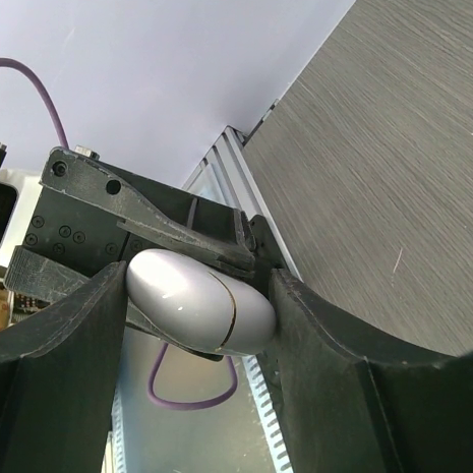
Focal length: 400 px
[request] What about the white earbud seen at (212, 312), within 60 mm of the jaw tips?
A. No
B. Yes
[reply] B. Yes
